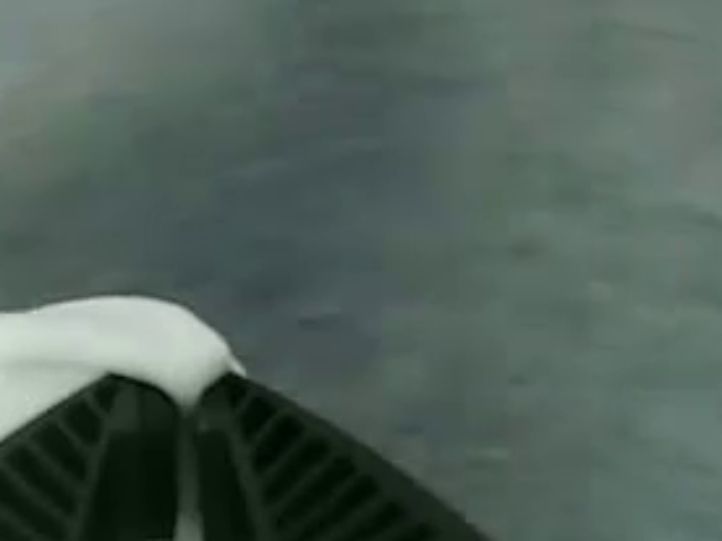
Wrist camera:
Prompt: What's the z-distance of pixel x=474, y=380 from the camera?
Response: About 28.9 cm.

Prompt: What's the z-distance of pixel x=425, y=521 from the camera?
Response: About 10.6 cm.

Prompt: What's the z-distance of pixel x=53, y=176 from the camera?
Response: About 30.7 cm.

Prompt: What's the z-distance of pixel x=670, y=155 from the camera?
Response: About 30.1 cm.

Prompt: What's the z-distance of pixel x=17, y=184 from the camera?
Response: About 30.7 cm.

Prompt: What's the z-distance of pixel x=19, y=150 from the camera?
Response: About 31.0 cm.

